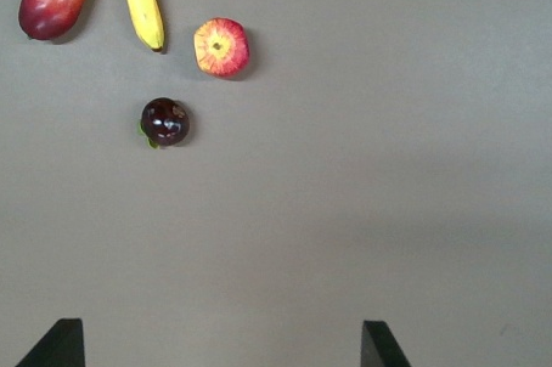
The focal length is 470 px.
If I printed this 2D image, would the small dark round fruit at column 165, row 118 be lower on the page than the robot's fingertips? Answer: no
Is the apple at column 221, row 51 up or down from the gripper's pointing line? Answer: up
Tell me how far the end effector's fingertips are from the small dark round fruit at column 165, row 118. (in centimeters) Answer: approx. 43.7 cm
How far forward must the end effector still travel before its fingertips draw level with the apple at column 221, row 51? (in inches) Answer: approx. 15.6 in
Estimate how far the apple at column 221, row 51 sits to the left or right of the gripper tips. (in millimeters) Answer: left 25 mm
